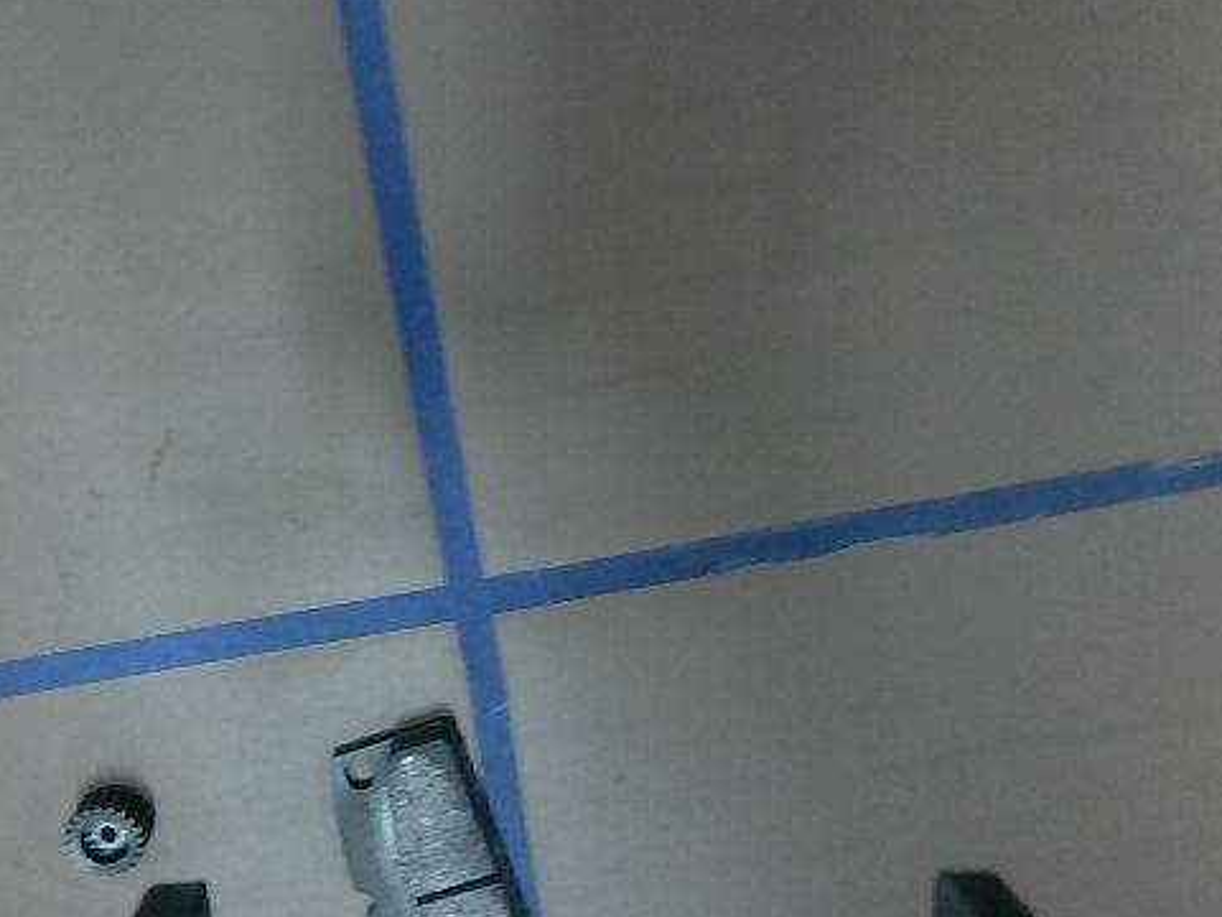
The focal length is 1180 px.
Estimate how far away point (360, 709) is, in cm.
31.4
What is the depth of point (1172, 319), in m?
0.291
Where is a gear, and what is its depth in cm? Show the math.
Pixel: (113, 824)
Edges: (95, 871), (123, 786)
Size in the image = √((123 − 95)² + (871 − 786)²) = 89 px
Actual size ≈ 2.4 cm
Depth = focal length × actual size / size in the image = 1180 × 2.4 / 89 = 31.8 cm
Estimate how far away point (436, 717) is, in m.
0.315
